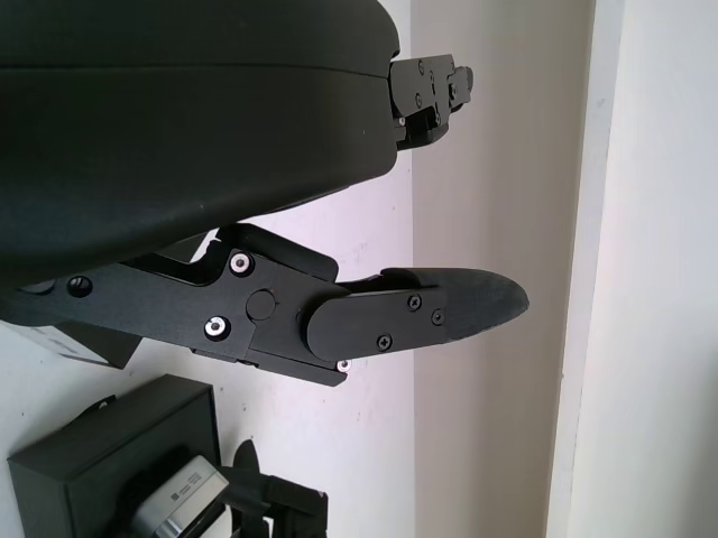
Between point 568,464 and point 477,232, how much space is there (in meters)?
0.380

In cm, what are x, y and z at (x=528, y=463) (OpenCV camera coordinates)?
(27.4, 31.9, 70.1)

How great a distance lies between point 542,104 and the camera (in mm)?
559

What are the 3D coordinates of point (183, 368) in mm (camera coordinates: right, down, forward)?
(-116, 69, 291)

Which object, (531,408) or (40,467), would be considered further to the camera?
(531,408)

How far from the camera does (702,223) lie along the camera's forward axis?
0.539m

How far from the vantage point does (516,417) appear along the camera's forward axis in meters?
0.687

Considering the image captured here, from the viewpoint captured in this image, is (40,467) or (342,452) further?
(342,452)

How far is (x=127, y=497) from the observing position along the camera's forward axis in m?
0.206

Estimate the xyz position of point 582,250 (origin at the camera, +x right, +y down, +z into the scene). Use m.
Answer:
(0.295, -0.019, 0.575)

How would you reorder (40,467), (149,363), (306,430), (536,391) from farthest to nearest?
(536,391) > (306,430) > (149,363) > (40,467)

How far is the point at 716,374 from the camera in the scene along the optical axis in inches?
22.69

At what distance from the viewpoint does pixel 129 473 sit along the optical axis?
0.679 feet

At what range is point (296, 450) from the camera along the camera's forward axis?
41.8 cm

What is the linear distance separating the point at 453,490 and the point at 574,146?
0.597 meters

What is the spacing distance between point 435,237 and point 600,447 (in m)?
0.402

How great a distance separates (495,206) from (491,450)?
40.1 centimetres

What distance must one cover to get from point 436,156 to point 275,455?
0.442 meters

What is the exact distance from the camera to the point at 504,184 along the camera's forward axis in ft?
1.975

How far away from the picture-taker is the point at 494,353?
2.205ft

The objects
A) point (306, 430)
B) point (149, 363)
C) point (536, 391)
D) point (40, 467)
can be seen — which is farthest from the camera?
point (536, 391)

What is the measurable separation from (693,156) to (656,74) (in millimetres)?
108

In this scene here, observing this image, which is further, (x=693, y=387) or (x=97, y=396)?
(x=693, y=387)
